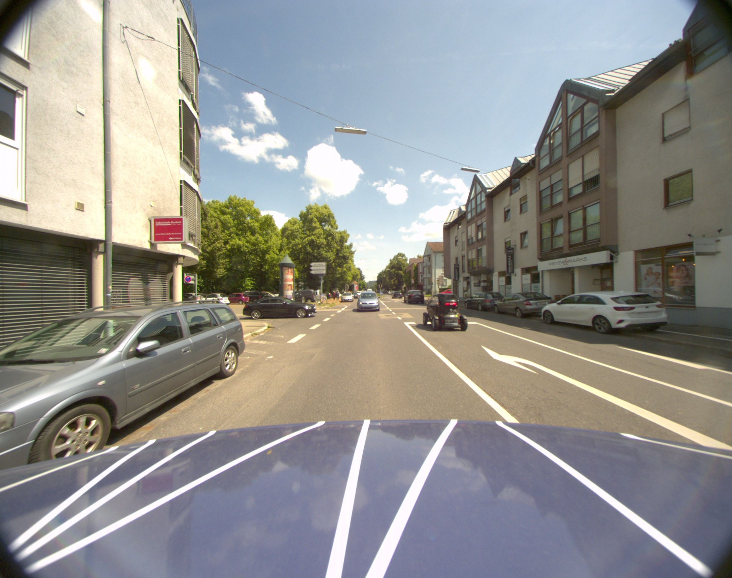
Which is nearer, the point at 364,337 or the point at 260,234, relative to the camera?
the point at 364,337

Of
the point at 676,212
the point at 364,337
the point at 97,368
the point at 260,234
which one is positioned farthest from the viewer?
the point at 260,234

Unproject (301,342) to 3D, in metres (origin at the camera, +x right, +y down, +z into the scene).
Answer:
(-2.27, 1.74, 8.87)

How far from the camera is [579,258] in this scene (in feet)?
48.1

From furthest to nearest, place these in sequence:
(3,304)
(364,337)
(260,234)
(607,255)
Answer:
(260,234), (607,255), (364,337), (3,304)

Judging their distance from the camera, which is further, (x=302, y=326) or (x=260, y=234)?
(x=260, y=234)

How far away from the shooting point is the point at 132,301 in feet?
24.8

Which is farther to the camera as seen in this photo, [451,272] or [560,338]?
[451,272]

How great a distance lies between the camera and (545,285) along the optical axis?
1801 cm

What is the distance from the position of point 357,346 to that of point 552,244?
1586 cm

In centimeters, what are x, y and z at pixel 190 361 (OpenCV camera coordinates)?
(-261, 103, 380)

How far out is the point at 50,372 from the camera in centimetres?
265

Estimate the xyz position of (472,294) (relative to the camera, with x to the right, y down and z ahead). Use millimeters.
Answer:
(12182, 263, 29956)

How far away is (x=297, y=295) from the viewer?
33237 millimetres

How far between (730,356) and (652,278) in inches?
265

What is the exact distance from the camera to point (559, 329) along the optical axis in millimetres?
11560

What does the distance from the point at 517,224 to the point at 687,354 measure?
16.4m

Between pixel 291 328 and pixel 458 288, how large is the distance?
27.3 meters

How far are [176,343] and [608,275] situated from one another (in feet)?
67.5

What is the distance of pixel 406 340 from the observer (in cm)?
889

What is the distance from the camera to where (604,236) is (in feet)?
42.4

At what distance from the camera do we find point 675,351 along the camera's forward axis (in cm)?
723

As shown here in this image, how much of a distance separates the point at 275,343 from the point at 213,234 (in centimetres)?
2502
